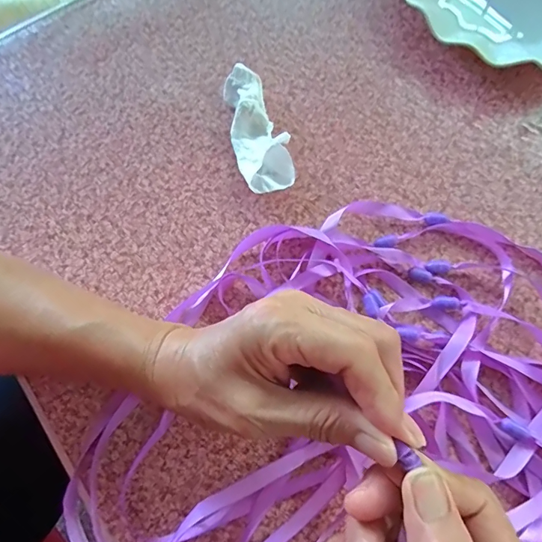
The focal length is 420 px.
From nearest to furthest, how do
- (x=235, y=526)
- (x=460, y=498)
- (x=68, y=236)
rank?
(x=460, y=498) → (x=235, y=526) → (x=68, y=236)

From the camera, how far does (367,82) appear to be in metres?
0.352

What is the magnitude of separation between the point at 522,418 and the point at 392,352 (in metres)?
0.145

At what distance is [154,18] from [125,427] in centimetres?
33.5

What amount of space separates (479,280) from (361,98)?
172 millimetres

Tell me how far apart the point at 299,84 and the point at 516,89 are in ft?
0.586

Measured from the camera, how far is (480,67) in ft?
1.160

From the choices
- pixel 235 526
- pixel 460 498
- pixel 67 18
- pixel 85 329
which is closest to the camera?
pixel 460 498

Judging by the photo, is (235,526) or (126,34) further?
(126,34)

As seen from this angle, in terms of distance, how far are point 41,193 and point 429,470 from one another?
31.4cm

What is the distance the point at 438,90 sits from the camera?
349 mm

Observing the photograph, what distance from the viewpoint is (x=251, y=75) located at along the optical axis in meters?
0.330

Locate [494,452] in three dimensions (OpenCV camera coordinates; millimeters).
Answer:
(138, 112, 262)

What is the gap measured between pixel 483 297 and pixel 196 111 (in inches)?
10.19

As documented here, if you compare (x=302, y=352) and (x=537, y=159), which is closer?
(x=302, y=352)

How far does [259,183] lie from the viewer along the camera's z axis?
307 millimetres

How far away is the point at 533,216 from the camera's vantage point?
0.315 meters

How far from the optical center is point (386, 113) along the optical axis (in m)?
0.342

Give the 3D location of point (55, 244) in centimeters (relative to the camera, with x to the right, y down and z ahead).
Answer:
(-15.7, -1.9, 31.0)

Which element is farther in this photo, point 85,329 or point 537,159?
point 537,159

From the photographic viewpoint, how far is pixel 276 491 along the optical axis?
0.254 metres

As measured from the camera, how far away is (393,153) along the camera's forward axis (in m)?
0.332

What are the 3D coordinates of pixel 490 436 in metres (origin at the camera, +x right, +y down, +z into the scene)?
(0.137, 0.103, 0.264)
